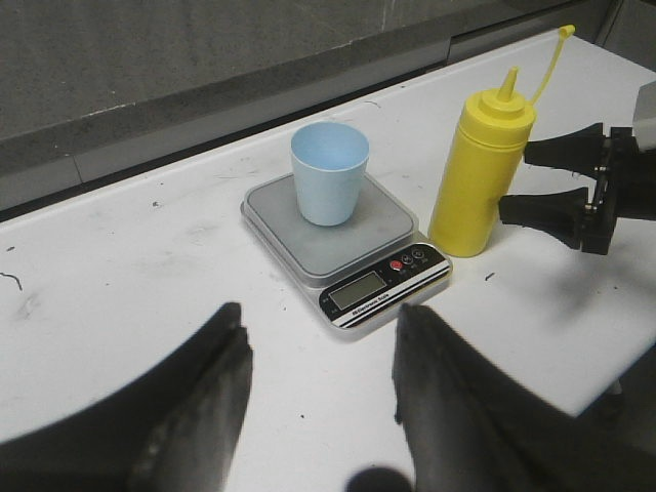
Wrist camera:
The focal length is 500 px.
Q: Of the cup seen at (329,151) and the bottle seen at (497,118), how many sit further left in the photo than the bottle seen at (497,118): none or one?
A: One.
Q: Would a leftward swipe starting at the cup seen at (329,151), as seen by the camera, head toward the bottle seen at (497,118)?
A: No.
